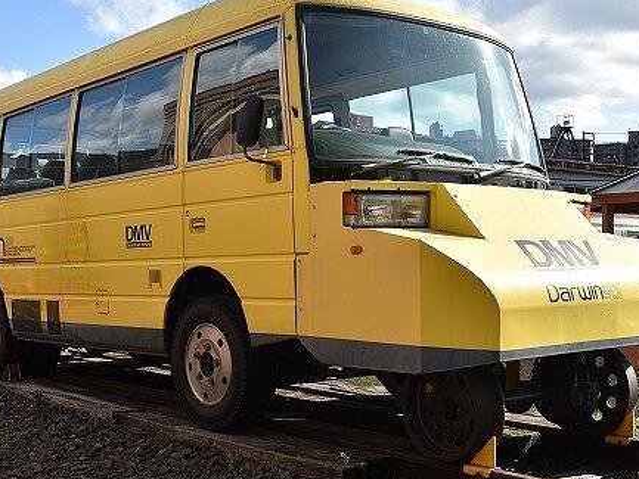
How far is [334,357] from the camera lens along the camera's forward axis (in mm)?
5540

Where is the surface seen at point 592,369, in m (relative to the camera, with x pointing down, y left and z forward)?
(0.87, -1.82, 6.42)

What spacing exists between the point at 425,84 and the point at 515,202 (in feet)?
3.55

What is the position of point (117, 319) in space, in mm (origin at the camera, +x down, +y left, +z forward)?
(633, 1609, 7632)

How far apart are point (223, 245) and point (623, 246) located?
103 inches

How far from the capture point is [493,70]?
6.78 meters

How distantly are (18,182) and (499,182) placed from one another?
529cm

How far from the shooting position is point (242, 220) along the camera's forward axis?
625cm

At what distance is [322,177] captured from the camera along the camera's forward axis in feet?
18.5

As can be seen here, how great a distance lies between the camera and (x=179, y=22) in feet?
23.8

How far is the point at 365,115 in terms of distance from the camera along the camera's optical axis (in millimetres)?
5959

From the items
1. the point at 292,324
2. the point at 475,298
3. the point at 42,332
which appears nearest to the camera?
the point at 475,298

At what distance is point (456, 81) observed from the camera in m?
6.52

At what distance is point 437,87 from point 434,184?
118 cm

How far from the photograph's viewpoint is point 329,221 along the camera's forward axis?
18.0 feet

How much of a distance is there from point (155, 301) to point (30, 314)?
241 cm

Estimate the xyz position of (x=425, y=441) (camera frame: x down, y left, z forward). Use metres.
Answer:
(1.16, -0.61, 5.55)

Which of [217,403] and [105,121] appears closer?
[217,403]

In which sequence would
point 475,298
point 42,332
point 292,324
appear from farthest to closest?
point 42,332, point 292,324, point 475,298

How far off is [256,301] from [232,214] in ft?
2.06

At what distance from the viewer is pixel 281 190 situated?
19.3 feet

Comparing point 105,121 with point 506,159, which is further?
point 105,121
